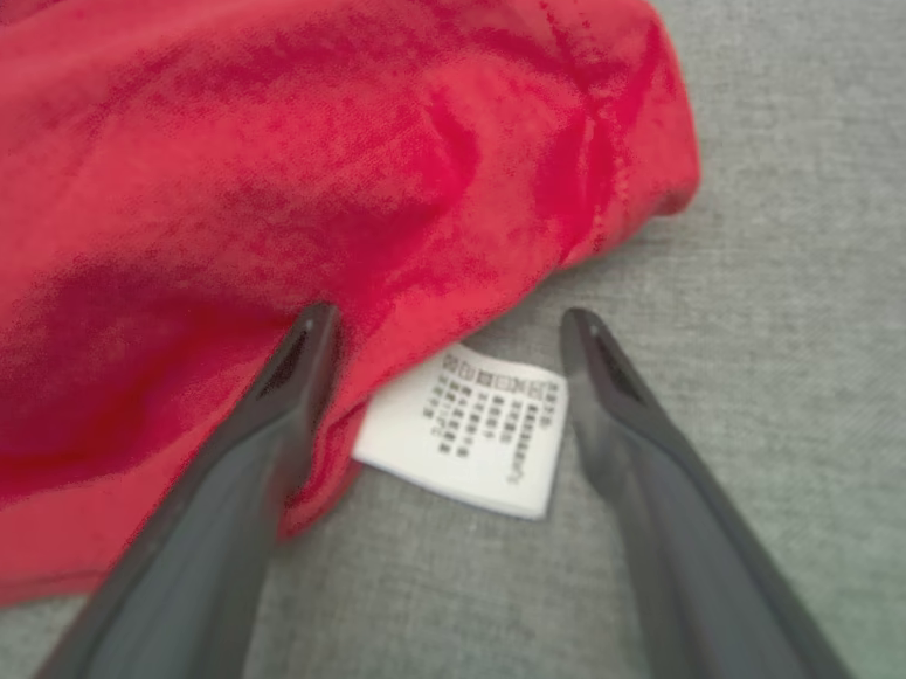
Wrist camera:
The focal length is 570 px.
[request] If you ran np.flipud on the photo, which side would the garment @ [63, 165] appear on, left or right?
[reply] left
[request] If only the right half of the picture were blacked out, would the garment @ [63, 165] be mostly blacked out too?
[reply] no
